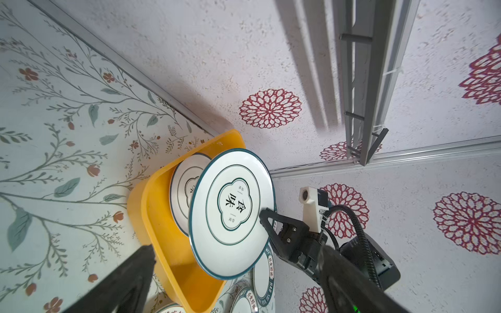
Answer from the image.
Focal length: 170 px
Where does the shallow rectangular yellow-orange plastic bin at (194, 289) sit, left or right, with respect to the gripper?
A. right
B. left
B. left
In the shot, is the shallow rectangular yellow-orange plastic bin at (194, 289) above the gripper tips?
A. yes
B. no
B. no
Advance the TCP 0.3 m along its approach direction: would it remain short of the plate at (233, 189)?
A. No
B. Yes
A. No
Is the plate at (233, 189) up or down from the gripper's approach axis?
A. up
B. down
B. down
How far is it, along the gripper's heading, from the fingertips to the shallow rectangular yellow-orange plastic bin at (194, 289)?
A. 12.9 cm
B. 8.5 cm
A. 12.9 cm
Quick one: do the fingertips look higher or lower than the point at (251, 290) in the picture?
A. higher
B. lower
A. higher
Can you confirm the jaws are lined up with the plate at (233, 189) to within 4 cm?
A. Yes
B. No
B. No
